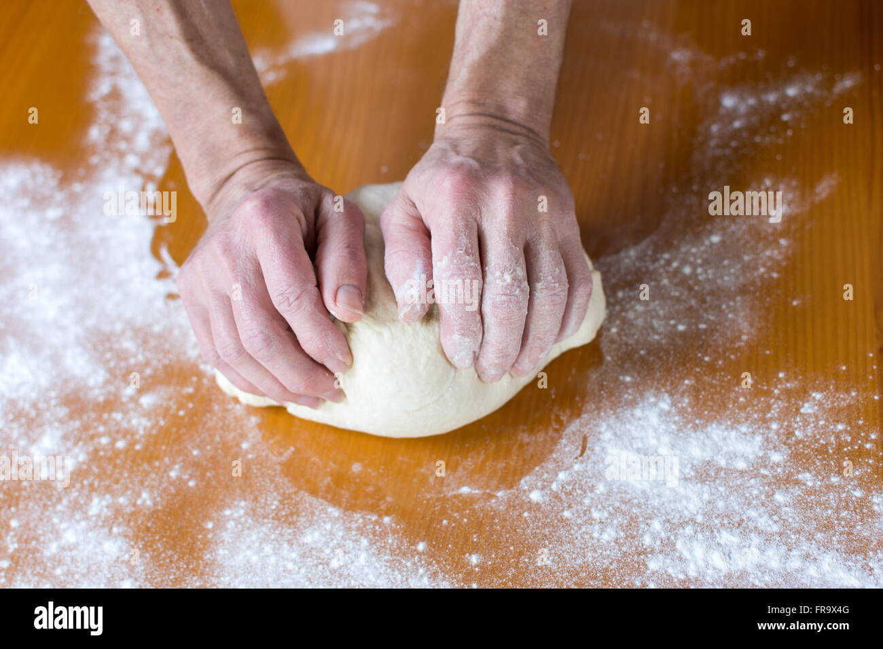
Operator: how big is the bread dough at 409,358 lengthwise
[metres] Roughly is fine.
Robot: 0.25
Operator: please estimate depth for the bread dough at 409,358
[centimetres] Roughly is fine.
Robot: 67
